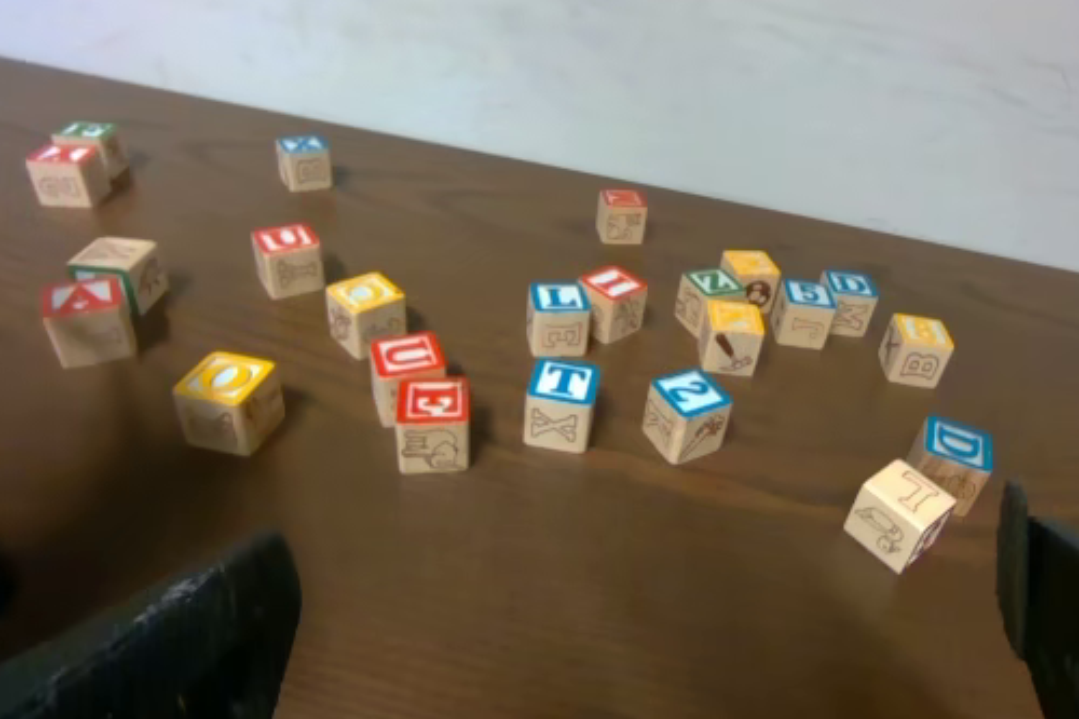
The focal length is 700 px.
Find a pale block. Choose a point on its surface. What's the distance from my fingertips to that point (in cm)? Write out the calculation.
Where the fingertips would meet: pixel (639, 593), depth: about 9.5 cm
Pale block: pixel (894, 523), depth: about 29.4 cm
Ahead = object depth - fingertip depth = 29.4 - 9.5 = 19.9 cm
Right of the fingertips: about 10.7 cm
Down from the fingertips: about 4.4 cm
Total distance = sqrt(ahead^2 + right^2 + down^2) = sqrt(19.9^2 + 10.7^2 + 4.4^2) = 23.0 cm
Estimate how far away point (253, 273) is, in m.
0.417
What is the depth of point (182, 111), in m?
0.604
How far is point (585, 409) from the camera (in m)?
0.316
